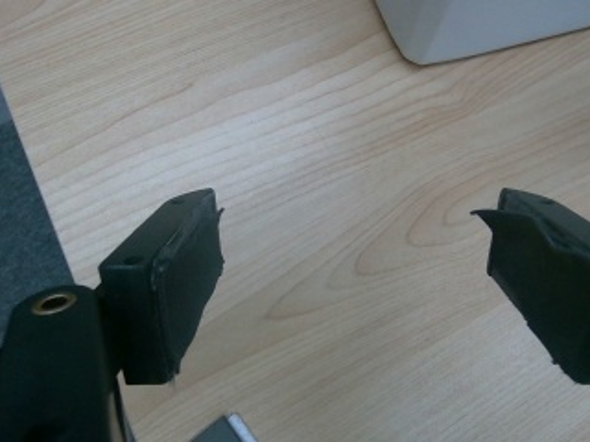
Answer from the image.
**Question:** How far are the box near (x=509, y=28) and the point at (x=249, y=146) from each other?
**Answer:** Around 15.4 cm.

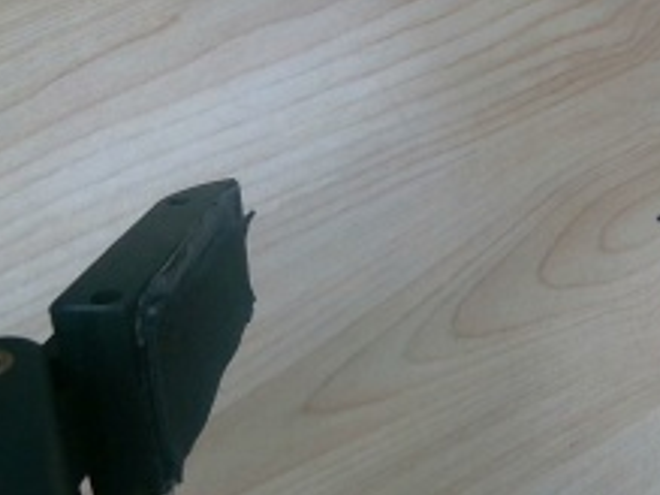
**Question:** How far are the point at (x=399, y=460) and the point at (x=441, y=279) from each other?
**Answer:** Around 5.2 cm.

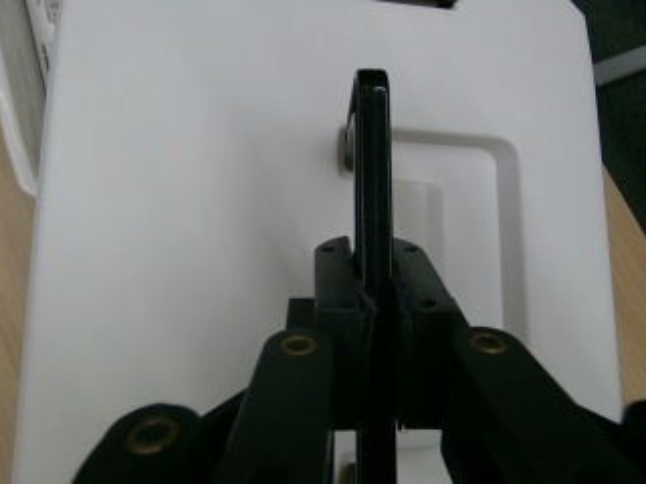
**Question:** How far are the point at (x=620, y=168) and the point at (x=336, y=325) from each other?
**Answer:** Around 144.8 cm.

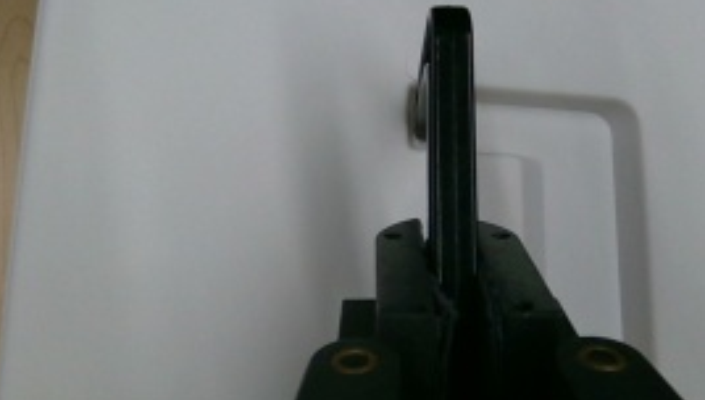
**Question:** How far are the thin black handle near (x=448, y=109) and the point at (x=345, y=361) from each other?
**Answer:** Around 4.6 cm.

